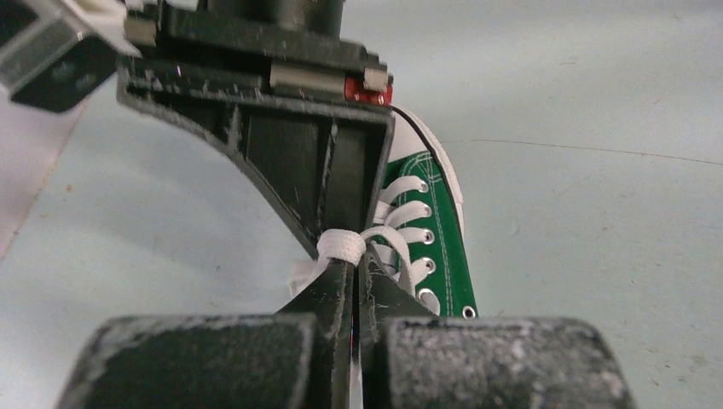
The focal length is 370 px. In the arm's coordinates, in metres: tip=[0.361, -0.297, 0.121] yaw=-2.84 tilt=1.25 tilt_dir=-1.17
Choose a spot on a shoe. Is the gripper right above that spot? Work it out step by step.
Shoe: at (415, 234)
Where the gripper would land: (407, 285)
Offset right in the picture ≈ 0.016 m
Offset up in the picture ≈ 0.018 m
Picture right, in the arm's axes = (cos(yaw), sin(yaw)) = (cos(-2.84), sin(-2.84)) = (-0.955, -0.297)
Picture up, in the arm's axes = (-sin(yaw), cos(yaw)) = (0.297, -0.955)
Move = offset right * picture right + offset up * picture up = 0.016 * (-0.955, -0.297) + 0.018 * (0.297, -0.955) = (-0.010, -0.022) m
Goal = tip + move = (0.361, -0.297) + (-0.010, -0.022) = (0.351, -0.319) m
Distance to move = sqrt((-0.010)^2 + (-0.022)^2) = 0.024 m
Lined up (within 0.02 m)? 0.024 >= 0.02, so no
